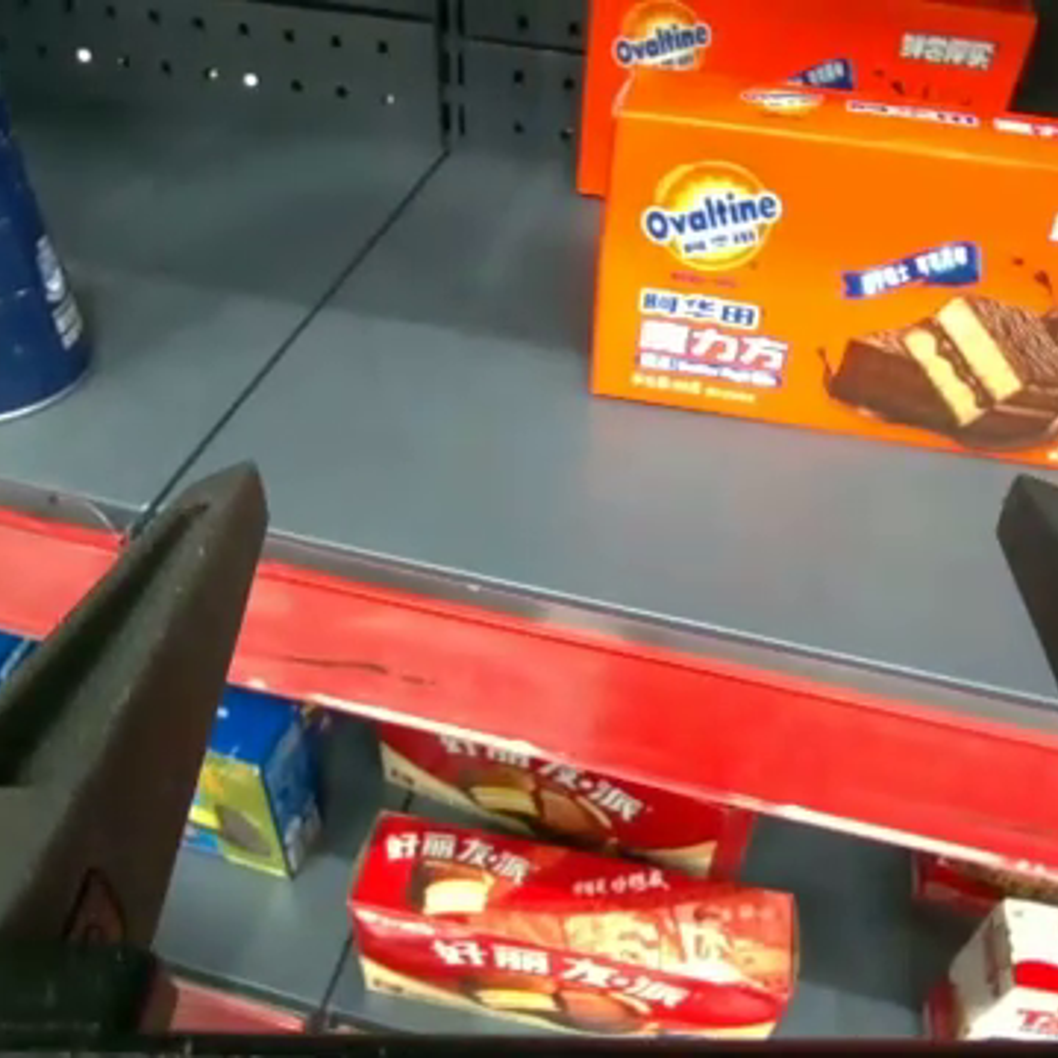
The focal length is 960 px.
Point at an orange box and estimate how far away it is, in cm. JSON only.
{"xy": [906, 274], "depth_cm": 27.6}
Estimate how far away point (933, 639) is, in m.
0.257
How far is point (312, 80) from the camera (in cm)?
46.8
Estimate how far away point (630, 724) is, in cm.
26.6
